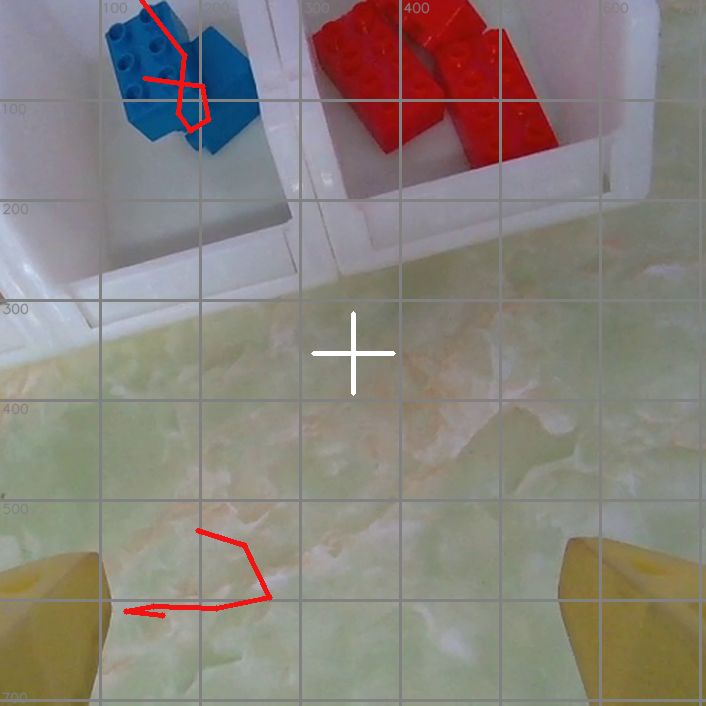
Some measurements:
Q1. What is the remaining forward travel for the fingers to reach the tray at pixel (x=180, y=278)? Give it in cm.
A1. 15.7 centimeters

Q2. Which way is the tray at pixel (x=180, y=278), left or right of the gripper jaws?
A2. left

